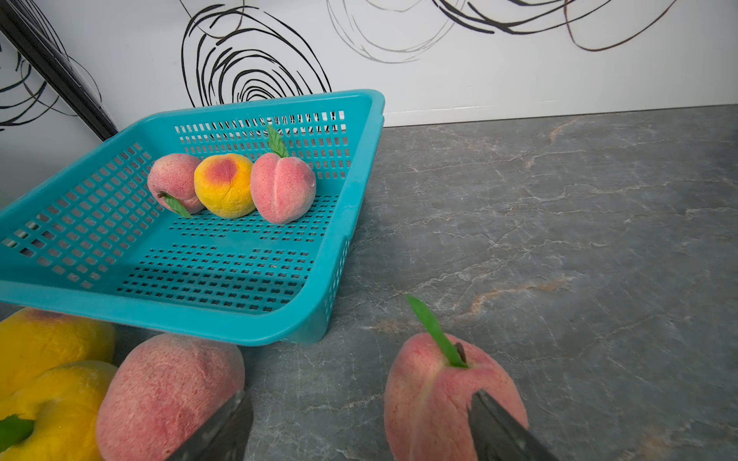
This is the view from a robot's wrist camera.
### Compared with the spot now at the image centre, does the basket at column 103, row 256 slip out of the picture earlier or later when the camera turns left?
later

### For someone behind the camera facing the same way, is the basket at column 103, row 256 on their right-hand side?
no

